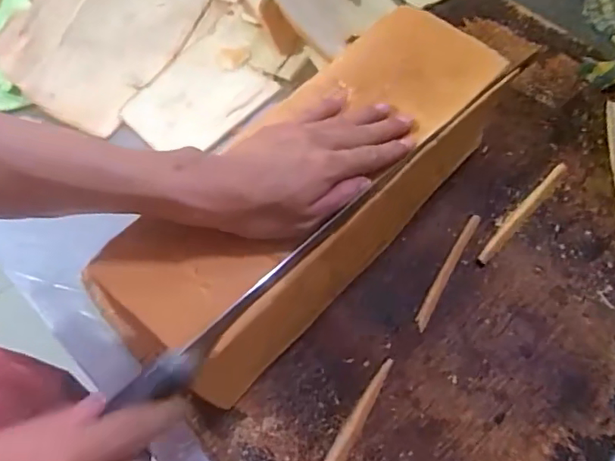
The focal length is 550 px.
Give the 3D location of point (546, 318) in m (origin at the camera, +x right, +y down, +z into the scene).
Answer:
(0.215, 0.080, 0.492)

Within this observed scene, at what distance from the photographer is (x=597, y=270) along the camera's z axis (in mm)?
513

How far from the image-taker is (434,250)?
0.519 metres

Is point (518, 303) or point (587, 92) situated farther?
point (587, 92)

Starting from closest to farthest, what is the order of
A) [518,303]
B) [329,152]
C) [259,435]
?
1. [329,152]
2. [259,435]
3. [518,303]

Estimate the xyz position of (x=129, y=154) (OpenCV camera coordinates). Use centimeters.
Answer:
(-12.5, -5.4, 38.4)

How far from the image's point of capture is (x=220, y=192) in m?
0.371

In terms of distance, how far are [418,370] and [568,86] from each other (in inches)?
14.94

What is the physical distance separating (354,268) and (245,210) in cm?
13.9

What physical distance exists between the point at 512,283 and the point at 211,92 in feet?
1.293

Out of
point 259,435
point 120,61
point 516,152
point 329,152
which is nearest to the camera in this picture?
point 329,152

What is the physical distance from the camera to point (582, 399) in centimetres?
45.8

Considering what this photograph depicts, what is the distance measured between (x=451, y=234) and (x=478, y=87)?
140 mm

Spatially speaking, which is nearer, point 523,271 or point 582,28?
point 523,271

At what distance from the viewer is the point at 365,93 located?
0.477 meters

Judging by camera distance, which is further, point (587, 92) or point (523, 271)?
point (587, 92)

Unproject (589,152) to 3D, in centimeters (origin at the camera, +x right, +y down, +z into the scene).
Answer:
(29.8, -8.2, 57.7)

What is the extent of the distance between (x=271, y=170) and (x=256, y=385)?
0.658ft

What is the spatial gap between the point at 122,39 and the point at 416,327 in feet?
1.518

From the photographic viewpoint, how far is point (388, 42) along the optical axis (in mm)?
513

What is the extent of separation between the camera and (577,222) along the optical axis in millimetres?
540

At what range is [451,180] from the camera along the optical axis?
553mm

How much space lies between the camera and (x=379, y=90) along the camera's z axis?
1.578ft
